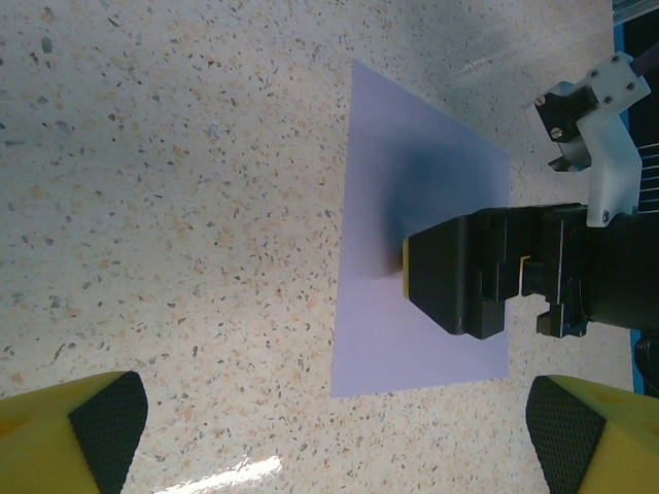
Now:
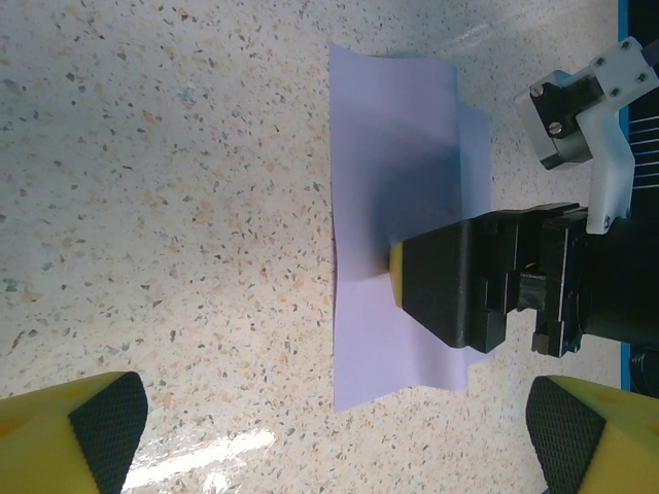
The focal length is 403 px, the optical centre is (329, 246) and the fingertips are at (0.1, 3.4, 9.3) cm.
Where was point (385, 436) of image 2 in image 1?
[395, 455]
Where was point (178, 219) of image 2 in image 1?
[202, 243]
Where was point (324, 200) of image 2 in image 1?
[335, 225]
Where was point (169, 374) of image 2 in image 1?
[191, 387]
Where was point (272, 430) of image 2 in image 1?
[285, 445]
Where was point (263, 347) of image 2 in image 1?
[277, 364]
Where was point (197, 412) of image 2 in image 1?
[215, 424]
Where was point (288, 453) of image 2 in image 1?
[301, 468]
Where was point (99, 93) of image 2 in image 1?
[135, 130]
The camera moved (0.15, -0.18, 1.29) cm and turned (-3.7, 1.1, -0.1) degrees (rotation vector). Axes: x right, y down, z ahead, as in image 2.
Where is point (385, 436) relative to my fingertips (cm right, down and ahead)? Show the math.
Same point in image 1: (395, 455)
Lens distortion: small
Corrected for the turn = (395, 455) rotated by (3.7, -1.1, 0.1) degrees = (385, 423)
Parallax in y = 423 - 436 = -13 px
Pixels from centre = 423 - 246 = 177 px
Depth = (focal length * move down - pixels from centre * move ahead) / parallax = (403 * (-0.18) - 177 * 1.29) / (-13) = (-72.54 - 228.33) / (-13) = -300.87 / (-13) = 23.1 cm
Right of the camera = (x - centre x) * depth / focal length = (385 - 329) * 23.1 / 403 = 3.2 cm
Down from the camera = (y - centre y) * depth / focal length = (436 - 246) * 23.1 / 403 = 10.9 cm
Offset = (right, down, depth) - fingertips = (3.2, 10.9, 23.1) - (0.1, 3.4, 9.3) = (3.1, 7.5, 13.8) cm
Between the fingers? no
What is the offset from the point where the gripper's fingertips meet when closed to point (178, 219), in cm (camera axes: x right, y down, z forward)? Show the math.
Same point in image 1: (202, 243)
Lens distortion: small
Corrected for the turn = (202, 243) rotated by (3.7, -1.1, 0.1) degrees = (193, 217)
Parallax in x = 193 - 178 = 15 px
Pixels from centre = 193 - 329 = -136 px
Depth = (focal length * move right - pixels from centre * move ahead) / parallax = (403 * 0.15 - (-136) * 1.29) / 15 = (60.45 - (-175.44)) / 15 = 235.89 / 15 = 15.7 cm
Right of the camera = (x - centre x) * depth / focal length = (178 - 329) * 15.7 / 403 = -5.9 cm
Down from the camera = (y - centre y) * depth / focal length = (219 - 246) * 15.7 / 403 = -1.1 cm
Offset = (right, down, depth) - fingertips = (-5.9, -1.1, 15.7) - (0.1, 3.4, 9.3) = (-6.0, -4.5, 6.4) cm
Between the fingers? no
